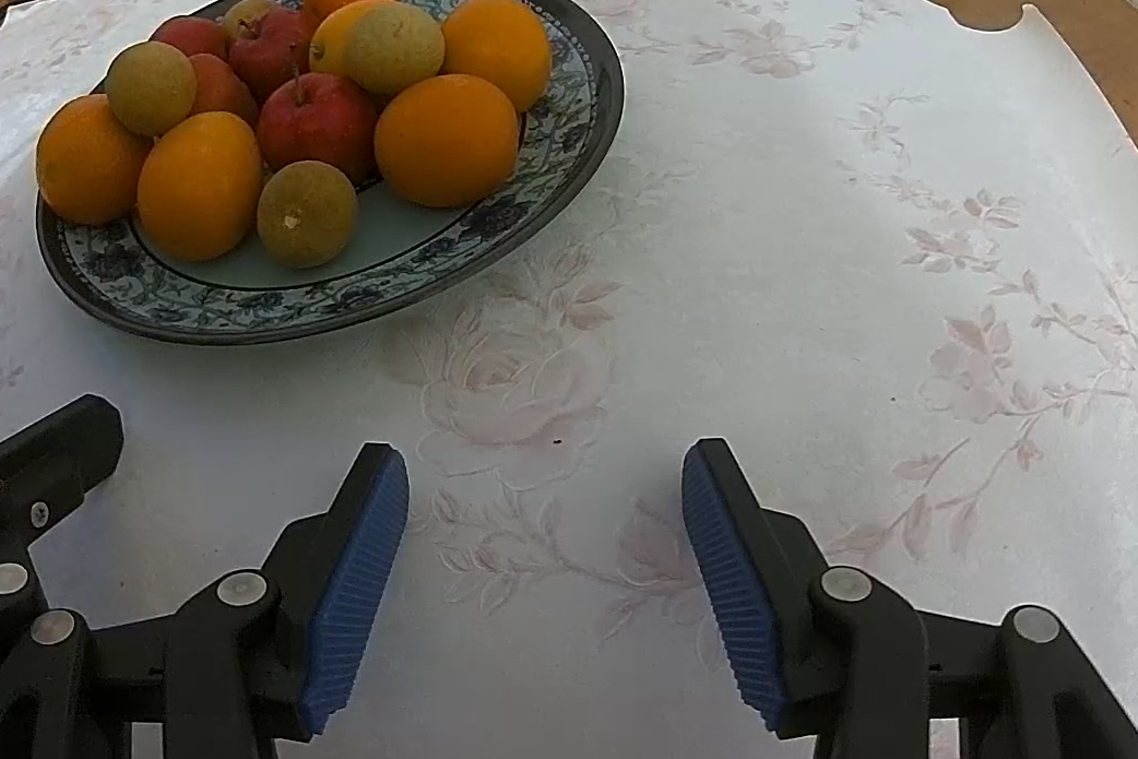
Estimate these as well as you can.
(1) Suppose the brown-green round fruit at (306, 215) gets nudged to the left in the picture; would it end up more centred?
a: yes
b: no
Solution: b
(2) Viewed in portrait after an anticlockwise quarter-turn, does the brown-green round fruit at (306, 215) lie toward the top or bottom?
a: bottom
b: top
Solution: a
